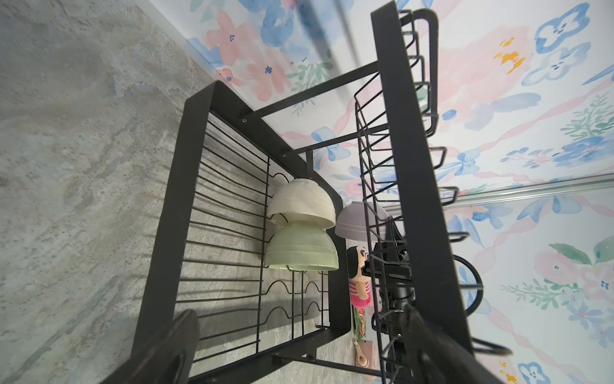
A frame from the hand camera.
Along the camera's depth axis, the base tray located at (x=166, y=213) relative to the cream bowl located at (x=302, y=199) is closer.
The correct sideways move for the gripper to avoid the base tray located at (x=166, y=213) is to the right.
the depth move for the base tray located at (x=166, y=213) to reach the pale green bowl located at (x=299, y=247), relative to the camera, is farther
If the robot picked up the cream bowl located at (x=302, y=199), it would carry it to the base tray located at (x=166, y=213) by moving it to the left in the frame.
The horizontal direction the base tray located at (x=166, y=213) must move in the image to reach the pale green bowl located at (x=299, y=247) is right.
